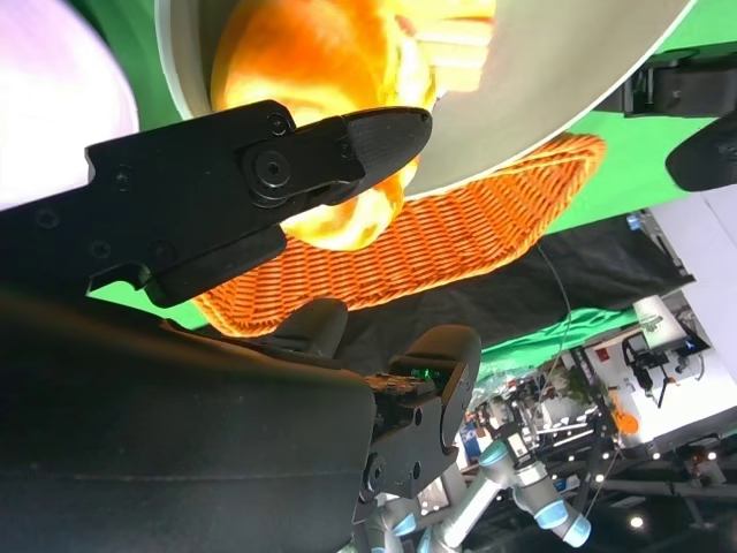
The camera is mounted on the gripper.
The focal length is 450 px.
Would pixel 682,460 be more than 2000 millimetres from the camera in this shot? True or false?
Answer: True.
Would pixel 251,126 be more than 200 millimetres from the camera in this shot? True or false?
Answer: False.
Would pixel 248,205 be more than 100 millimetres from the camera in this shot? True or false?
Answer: False.
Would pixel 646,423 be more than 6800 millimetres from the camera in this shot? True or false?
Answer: False.
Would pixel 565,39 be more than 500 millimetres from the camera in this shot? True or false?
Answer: False.
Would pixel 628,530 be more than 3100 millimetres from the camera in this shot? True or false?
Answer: True.
